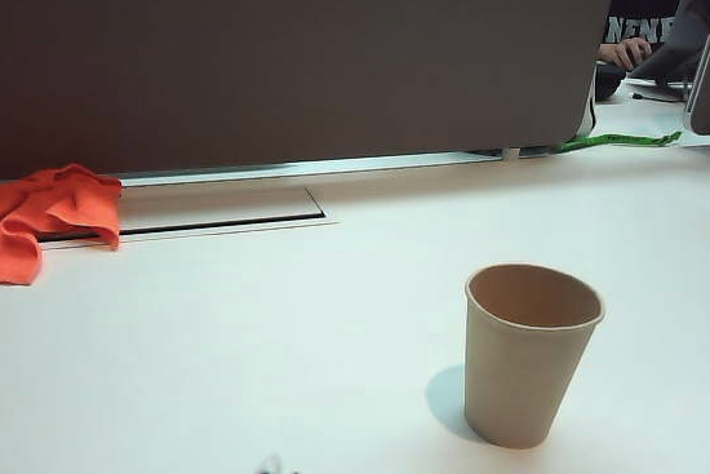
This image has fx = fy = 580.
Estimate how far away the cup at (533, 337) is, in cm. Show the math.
Physical span: about 10.9 cm
Endpoints: (532, 446), (535, 267)
Span in pixels = sqrt((535 - 532)^2 + (446 - 267)^2) = 179 px
Distance from the camera = focal length * physical span / span in pixels = 580 * 10.9 / 179 = 35.3 cm
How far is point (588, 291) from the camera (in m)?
0.34
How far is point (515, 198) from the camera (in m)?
0.71
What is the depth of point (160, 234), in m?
0.60
